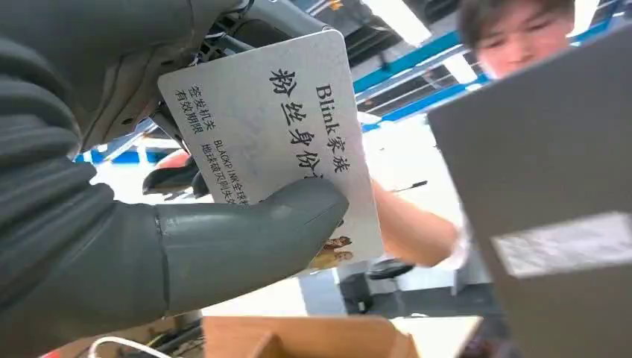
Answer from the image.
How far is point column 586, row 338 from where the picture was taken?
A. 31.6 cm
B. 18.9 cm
B
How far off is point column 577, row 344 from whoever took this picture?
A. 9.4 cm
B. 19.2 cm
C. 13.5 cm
B
